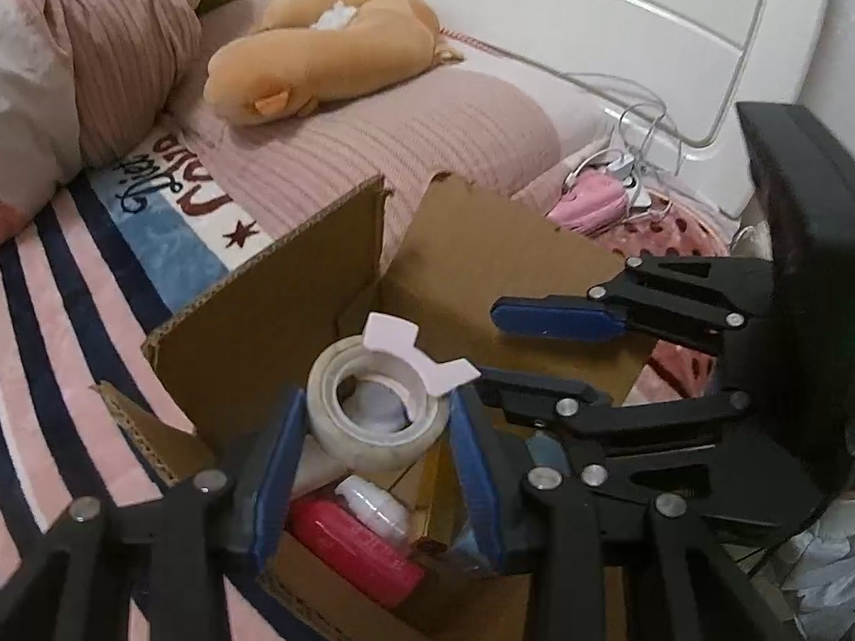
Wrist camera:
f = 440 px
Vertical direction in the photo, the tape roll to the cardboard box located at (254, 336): up.
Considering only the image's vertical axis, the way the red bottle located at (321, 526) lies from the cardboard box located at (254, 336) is down.
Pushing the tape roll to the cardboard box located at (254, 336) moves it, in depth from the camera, farther
